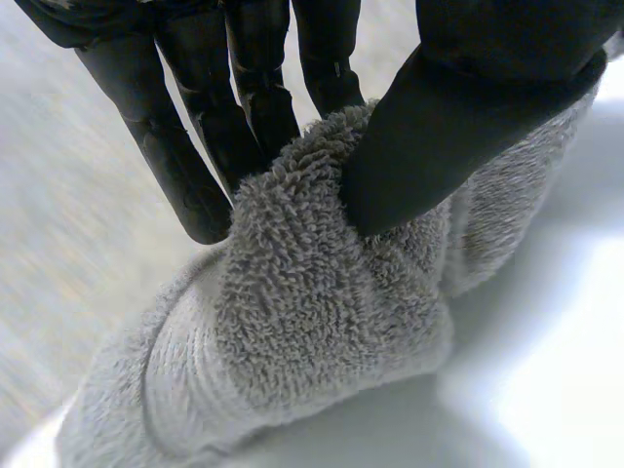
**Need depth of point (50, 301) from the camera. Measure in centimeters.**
59.9 centimetres

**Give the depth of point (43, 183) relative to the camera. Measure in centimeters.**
58.0 centimetres

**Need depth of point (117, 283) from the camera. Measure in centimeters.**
63.4 centimetres

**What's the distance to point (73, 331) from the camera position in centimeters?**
61.5 centimetres

